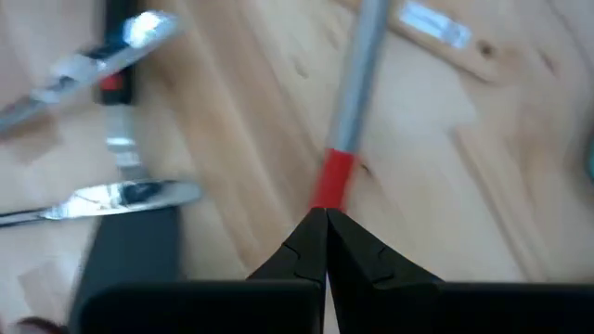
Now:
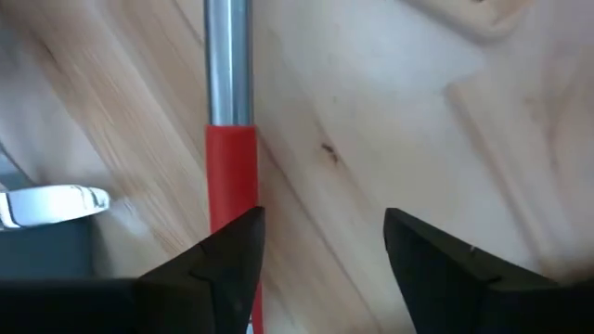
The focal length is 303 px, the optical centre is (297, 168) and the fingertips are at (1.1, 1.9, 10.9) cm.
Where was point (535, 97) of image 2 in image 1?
[511, 139]
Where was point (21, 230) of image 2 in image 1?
[128, 211]
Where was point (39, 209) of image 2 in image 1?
[143, 196]
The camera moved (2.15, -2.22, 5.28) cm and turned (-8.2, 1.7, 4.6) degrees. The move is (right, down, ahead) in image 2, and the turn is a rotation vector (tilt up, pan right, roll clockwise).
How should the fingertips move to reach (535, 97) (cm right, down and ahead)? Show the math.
Match in image 1: (511, 139)
Lens distortion: small
Corrected for the turn = (511, 139) rotated by (8.2, -1.7, -4.6) degrees = (499, 78)
Shift in x = 499 − 535 = -36 px
Pixels from centre = 499 − 297 = 202 px
Depth = (focal length × move right − pixels from centre × move ahead) ÷ shift = (303 × 2.15 − 202 × 5.28) ÷ (-36) = (651.45 − 1066.56) ÷ (-36) = -415.11 ÷ (-36) = 11.5 cm
Right of the camera = (x − centre x) × depth ÷ focal length = (535 − 297) × 11.5 ÷ 303 = 9.0 cm
Down from the camera = (y − centre y) × depth ÷ focal length = (97 − 168) × 11.5 ÷ 303 = -2.7 cm
From the fingertips = (right, down, depth) − fingertips = (9.0, -2.7, 11.5) − (1.1, 1.9, 10.9) = (7.9, -4.6, 0.6) cm
Is that point where the fingertips would close? no
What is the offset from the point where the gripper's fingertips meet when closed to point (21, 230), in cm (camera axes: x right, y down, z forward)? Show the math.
Match in image 1: (128, 211)
Lens distortion: small
Corrected for the turn = (128, 211) rotated by (8.2, -1.7, -4.6) degrees = (121, 182)
Shift in x = 121 − 21 = 100 px
Pixels from centre = 121 − 297 = -176 px
Depth = (focal length × move right − pixels from centre × move ahead) ÷ shift = (303 × 2.15 − (-176) × 5.28) ÷ 100 = (651.45 − (-929.28)) ÷ 100 = 1580.73 ÷ 100 = 15.8 cm
Right of the camera = (x − centre x) × depth ÷ focal length = (21 − 297) × 15.8 ÷ 303 = -14.4 cm
Down from the camera = (y − centre y) × depth ÷ focal length = (230 − 168) × 15.8 ÷ 303 = 3.2 cm
From the fingertips = (right, down, depth) − fingertips = (-14.4, 3.2, 15.8) − (1.1, 1.9, 10.9) = (-15.5, 1.3, 4.9) cm
Is that point where the fingertips would close? no
